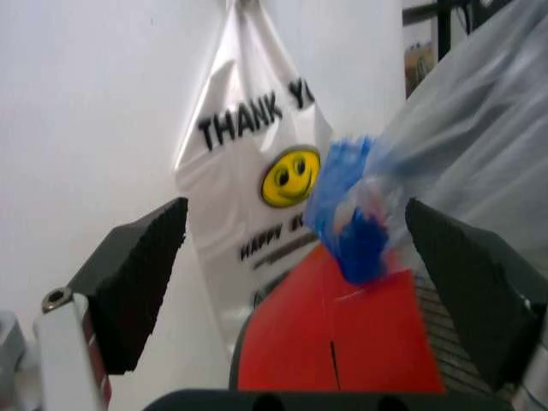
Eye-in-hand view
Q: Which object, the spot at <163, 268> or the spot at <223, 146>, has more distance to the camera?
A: the spot at <223, 146>
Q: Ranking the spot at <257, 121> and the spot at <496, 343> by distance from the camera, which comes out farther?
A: the spot at <257, 121>
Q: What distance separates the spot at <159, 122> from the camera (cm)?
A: approximately 34.6 cm
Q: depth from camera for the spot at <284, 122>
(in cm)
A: approximately 42.5 cm
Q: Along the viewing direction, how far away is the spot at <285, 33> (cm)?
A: approximately 46.1 cm
